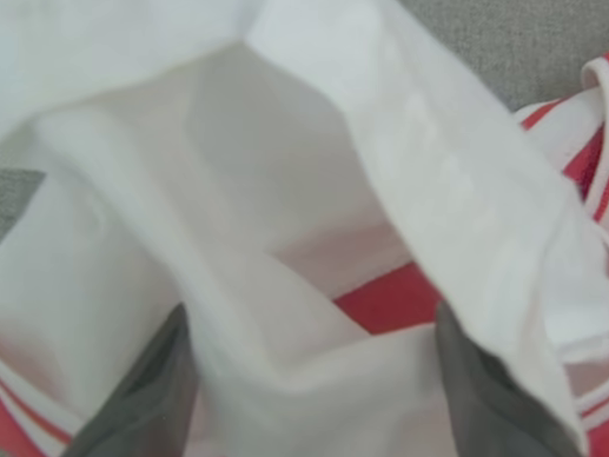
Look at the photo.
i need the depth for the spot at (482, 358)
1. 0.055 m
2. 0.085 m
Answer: 2. 0.085 m
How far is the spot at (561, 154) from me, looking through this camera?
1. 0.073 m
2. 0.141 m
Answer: 2. 0.141 m
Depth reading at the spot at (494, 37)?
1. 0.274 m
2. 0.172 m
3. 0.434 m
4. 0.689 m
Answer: 2. 0.172 m
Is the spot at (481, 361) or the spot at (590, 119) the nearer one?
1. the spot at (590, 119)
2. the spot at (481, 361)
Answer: 2. the spot at (481, 361)
